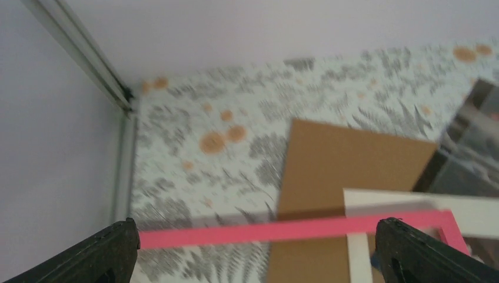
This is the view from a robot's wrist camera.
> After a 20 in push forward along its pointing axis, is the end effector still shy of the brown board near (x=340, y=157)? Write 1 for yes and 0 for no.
0
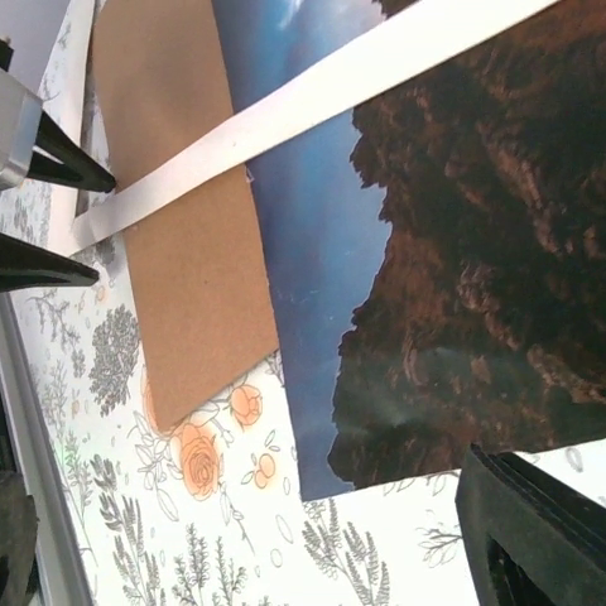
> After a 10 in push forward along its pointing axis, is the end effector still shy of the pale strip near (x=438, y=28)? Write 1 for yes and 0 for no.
0
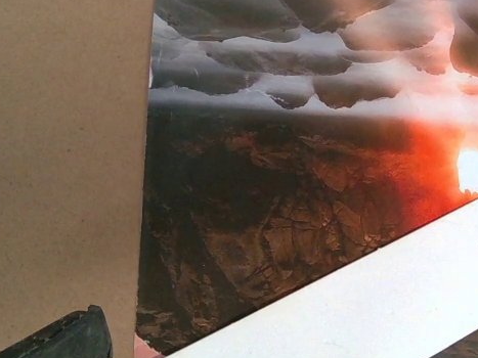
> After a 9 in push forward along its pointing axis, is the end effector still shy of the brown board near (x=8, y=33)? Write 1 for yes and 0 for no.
0
